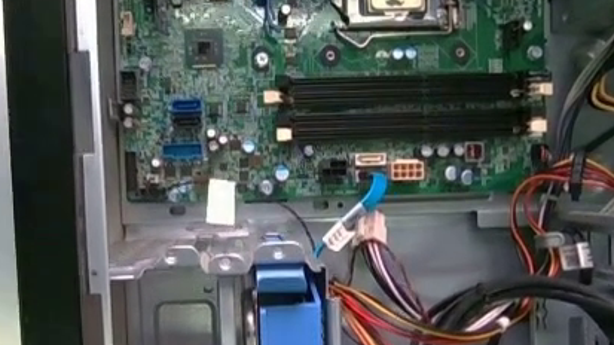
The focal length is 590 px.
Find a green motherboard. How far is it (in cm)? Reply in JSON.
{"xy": [332, 9], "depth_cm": 34.0}
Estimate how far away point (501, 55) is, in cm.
34.2
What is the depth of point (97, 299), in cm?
18.9
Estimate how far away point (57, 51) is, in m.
0.18
